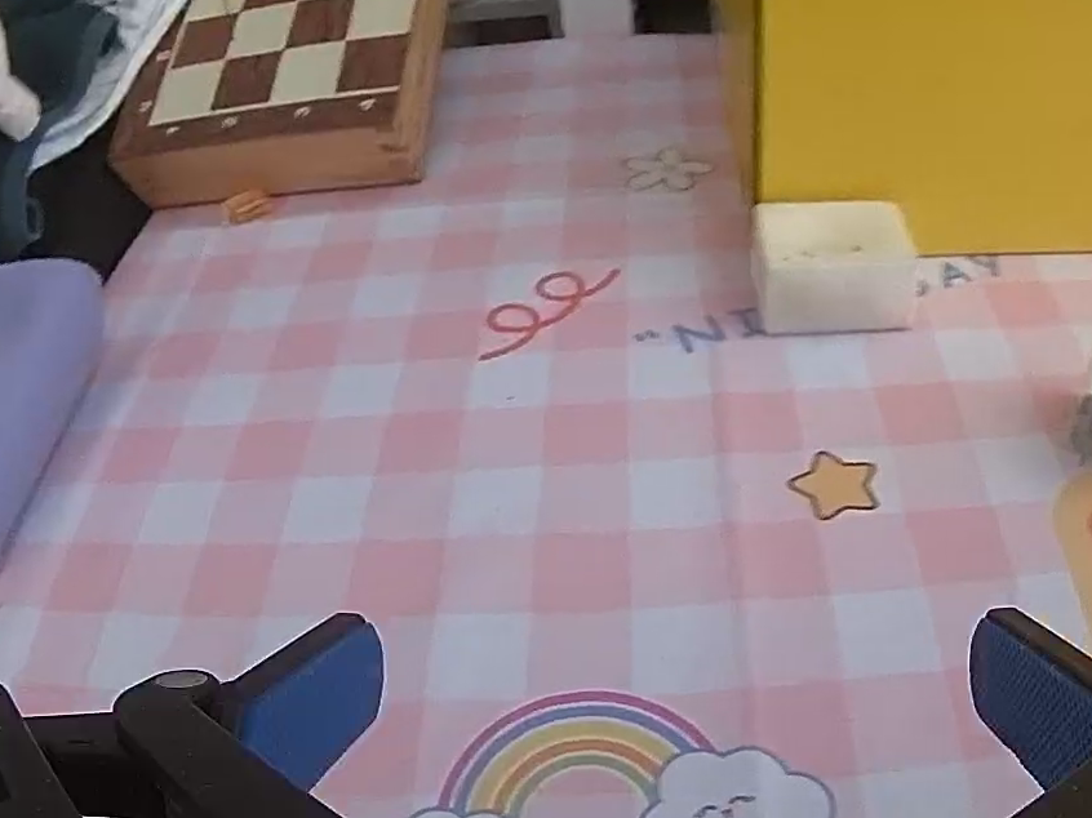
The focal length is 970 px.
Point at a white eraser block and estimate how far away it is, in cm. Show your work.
Location: (831, 263)
Edge pixels: (754, 269), (914, 265)
Apparent span = √((914 − 754)² + (269 − 265)²) = 160 px
Physical span ≈ 5.3 cm
Depth = focal length × physical span ÷ apparent span = 970 × 5.3 ÷ 160 = 32.1 cm
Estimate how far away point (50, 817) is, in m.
0.061
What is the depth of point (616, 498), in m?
0.275
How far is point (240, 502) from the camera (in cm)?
27.7
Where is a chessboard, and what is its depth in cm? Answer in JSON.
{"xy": [293, 78], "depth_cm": 37.9}
